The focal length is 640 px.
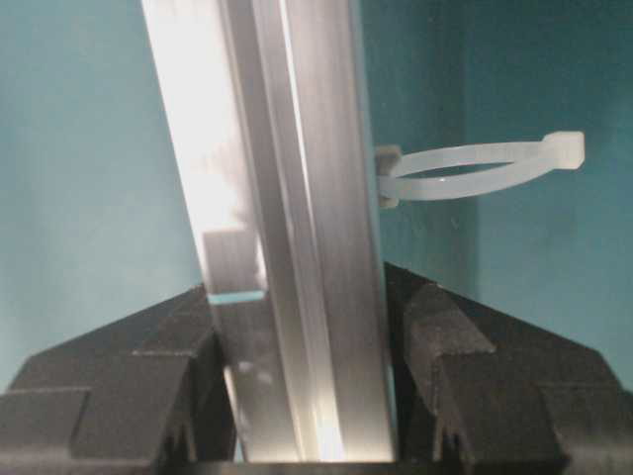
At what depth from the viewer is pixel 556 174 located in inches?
7.44

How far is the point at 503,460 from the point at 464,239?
127mm

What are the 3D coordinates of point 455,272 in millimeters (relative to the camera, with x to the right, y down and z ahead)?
(45, 8, 203)

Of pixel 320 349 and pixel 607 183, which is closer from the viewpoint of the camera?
pixel 320 349

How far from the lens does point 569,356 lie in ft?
0.288

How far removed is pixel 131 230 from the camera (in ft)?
0.656

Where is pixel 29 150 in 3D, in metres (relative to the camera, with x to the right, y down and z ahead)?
(-0.083, -0.028, 0.189)

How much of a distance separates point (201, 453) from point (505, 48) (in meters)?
0.129

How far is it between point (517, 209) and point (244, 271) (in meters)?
0.115

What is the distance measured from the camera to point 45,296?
21.1 centimetres

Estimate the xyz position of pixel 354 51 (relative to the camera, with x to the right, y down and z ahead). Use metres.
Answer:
(0.006, -0.030, 0.097)

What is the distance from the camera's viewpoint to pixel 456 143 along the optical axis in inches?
7.29

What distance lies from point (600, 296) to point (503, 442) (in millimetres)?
148

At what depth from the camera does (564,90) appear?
178mm

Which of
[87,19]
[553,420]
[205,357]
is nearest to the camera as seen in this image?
[553,420]

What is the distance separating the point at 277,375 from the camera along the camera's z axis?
0.373 feet

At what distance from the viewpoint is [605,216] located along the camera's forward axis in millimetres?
194

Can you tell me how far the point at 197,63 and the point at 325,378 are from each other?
57mm

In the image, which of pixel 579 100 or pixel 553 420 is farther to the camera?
pixel 579 100

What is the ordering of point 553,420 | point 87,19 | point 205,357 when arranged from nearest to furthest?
point 553,420, point 205,357, point 87,19

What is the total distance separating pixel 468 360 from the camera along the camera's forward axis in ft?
0.292

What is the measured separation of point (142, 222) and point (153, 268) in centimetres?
1.6

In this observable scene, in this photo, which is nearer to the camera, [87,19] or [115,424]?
[115,424]
